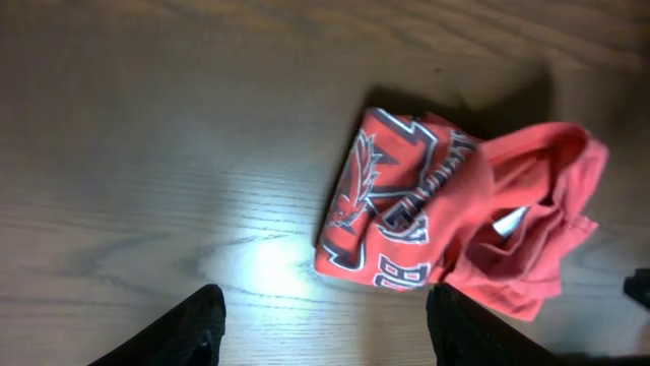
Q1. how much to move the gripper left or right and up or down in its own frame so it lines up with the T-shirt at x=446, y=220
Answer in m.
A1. 0.094 m to the right, 0.067 m down

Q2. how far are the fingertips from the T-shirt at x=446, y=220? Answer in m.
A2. 0.188 m

